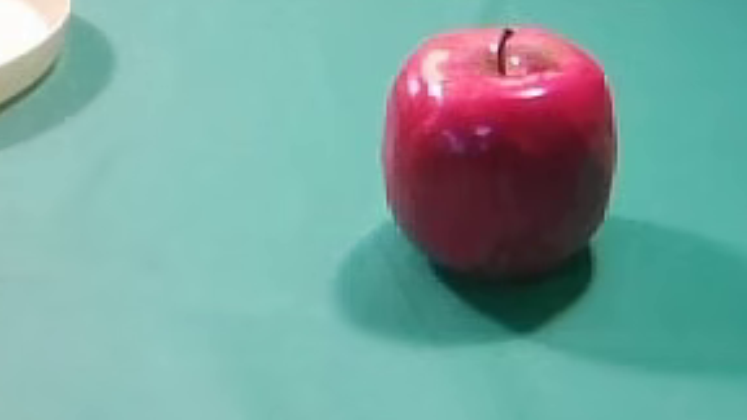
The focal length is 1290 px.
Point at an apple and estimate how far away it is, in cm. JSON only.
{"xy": [501, 149], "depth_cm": 37.6}
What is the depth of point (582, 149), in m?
0.39
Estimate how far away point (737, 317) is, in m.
0.41
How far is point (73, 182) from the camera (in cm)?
46.4
